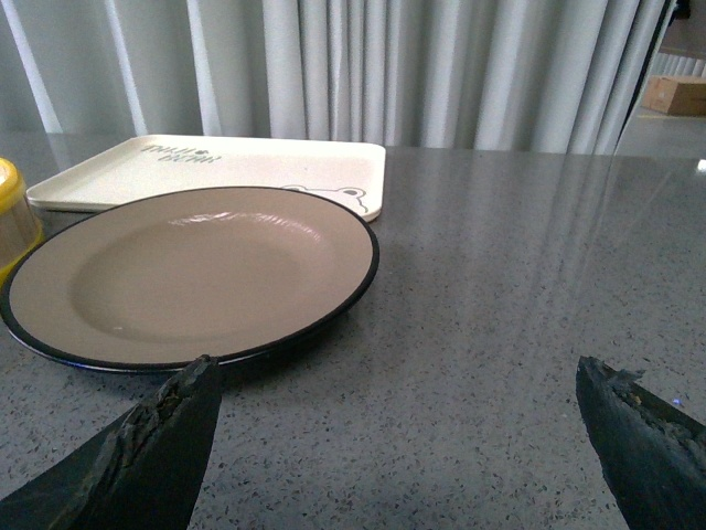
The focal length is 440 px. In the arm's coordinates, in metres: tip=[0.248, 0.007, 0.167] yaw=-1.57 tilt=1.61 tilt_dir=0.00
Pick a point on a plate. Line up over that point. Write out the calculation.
Plate: at (228, 275)
Going straight down, the gripper lands: below the image
Offset right in the image ≈ -0.100 m
Offset up in the image ≈ 0.203 m
Image right, in the arm's axes = (cos(yaw), sin(yaw)) = (cos(-1.57), sin(-1.57)) = (0.001, -1.000)
Image up, in the arm's axes = (-sin(yaw), cos(yaw)) = (1.000, 0.001)
Move = offset right * image right + offset up * image up = -0.100 * (0.001, -1.000) + 0.203 * (1.000, 0.001) = (0.203, 0.100) m
Target = tip + move = (0.248, 0.007) + (0.203, 0.100) = (0.451, 0.107) m
Length of the move = sqrt(0.203^2 + 0.100^2) = 0.226 m
Lined up to begin with (within 0.02 m)? 0.226 >= 0.02, so no
